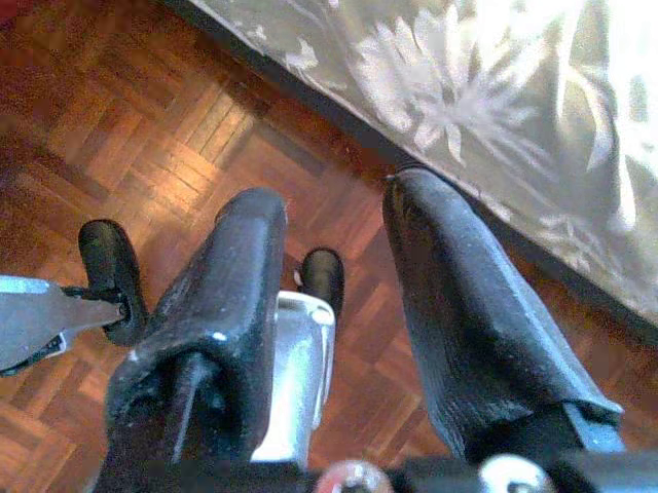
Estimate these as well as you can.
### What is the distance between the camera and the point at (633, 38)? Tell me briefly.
25.3 centimeters.

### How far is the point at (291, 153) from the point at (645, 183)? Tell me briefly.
approx 47.3 centimeters

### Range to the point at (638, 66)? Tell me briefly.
Roughly 25.8 centimeters from the viewpoint.

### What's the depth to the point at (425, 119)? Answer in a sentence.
It's about 36.3 centimeters away.

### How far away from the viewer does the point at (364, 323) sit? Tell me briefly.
Approximately 69.1 centimeters.

